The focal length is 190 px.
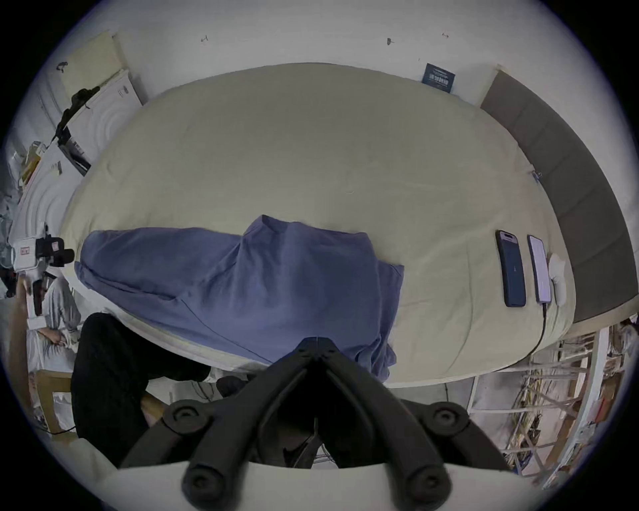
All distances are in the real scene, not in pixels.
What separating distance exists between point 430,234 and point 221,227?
31.7 cm

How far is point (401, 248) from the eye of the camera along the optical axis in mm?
251

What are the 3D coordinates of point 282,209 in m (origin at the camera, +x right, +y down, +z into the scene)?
(-0.055, -0.067, 0.267)

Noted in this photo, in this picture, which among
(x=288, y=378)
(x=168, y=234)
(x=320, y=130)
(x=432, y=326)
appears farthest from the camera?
(x=320, y=130)

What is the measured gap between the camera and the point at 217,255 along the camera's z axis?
22.9 centimetres

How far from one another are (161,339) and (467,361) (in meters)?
0.44

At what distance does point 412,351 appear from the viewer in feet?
0.67

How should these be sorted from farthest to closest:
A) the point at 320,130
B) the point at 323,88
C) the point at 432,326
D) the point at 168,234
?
1. the point at 323,88
2. the point at 320,130
3. the point at 168,234
4. the point at 432,326

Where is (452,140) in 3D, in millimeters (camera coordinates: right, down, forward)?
(350, -305, 358)

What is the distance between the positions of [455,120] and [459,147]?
0.21 m

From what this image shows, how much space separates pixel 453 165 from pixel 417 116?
206mm

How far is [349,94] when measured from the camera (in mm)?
425

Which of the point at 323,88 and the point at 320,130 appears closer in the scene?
the point at 320,130

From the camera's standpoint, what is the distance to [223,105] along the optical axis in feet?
1.31

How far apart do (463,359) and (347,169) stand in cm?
35.3

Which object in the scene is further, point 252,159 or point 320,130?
point 320,130

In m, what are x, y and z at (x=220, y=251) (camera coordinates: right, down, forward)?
(-0.133, -0.006, 0.232)

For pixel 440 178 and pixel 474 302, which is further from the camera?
pixel 440 178

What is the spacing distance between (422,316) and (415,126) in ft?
1.46

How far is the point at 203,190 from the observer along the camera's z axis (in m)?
0.28

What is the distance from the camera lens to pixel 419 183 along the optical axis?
0.965ft

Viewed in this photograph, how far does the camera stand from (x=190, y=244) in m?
0.23

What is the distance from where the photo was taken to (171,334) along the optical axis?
0.19m
